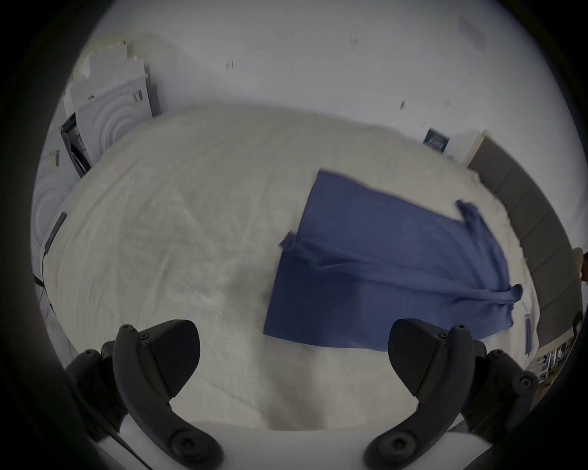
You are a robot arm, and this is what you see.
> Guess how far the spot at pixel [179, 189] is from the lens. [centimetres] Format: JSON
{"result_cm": 29.6}
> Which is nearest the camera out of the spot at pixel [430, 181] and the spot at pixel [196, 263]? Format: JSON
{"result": "spot at pixel [196, 263]"}
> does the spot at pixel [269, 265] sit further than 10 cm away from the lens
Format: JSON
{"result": true}
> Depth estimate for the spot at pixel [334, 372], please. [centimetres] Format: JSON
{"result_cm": 15.8}
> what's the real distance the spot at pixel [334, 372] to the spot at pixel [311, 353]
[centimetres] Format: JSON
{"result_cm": 3.7}
